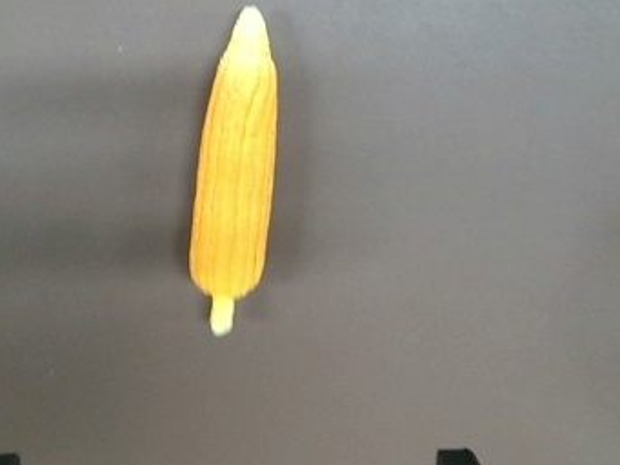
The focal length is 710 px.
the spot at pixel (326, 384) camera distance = 0.514 m.
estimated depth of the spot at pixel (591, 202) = 0.476 m.
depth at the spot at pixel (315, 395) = 0.517 m.
